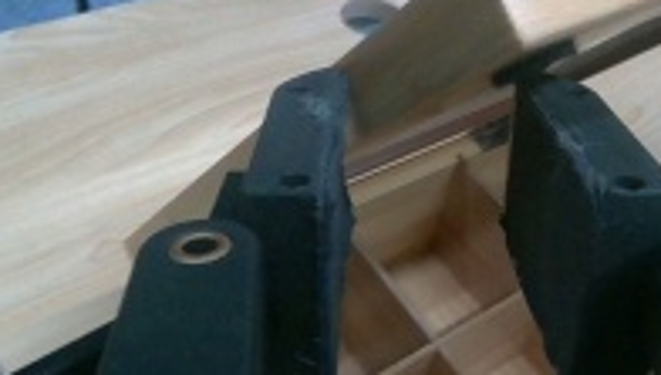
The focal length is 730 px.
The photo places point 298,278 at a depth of 7.7 centimetres.
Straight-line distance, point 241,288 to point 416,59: 5.2 centimetres.
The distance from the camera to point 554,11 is 8.8 centimetres.
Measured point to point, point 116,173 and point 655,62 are 39.6 centimetres apart.
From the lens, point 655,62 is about 53.7 centimetres away.
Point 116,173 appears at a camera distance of 40.2 centimetres.
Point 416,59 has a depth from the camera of 10.4 centimetres.
